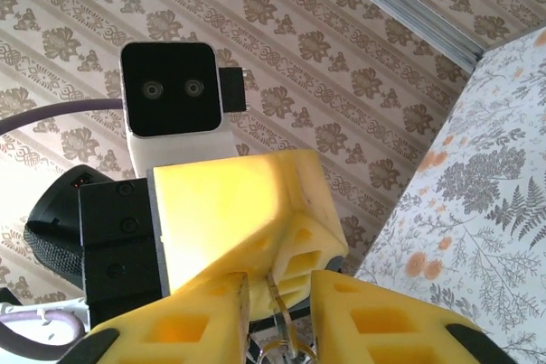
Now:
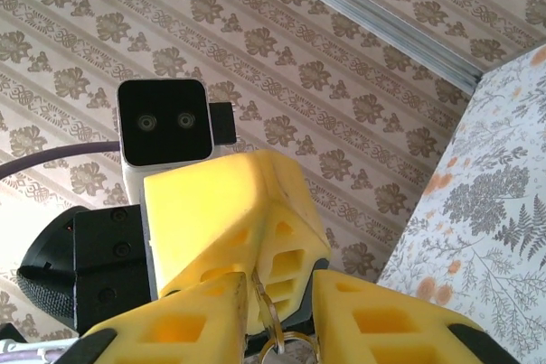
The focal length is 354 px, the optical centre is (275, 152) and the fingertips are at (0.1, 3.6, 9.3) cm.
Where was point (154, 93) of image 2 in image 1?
[160, 57]
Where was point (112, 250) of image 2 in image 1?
[119, 225]
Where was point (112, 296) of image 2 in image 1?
[120, 272]
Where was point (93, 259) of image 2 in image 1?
[100, 234]
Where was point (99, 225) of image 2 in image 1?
[105, 198]
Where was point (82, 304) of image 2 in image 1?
[91, 279]
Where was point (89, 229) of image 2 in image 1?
[94, 203]
